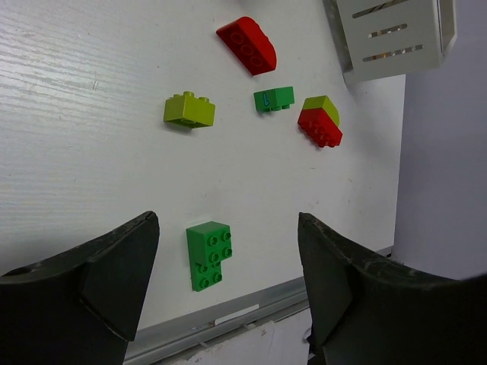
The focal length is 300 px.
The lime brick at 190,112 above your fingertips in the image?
yes
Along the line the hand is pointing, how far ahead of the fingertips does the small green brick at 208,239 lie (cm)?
5.2
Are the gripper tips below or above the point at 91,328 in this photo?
above
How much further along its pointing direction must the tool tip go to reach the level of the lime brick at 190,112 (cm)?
12.0
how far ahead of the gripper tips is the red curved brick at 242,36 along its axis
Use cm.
21.2
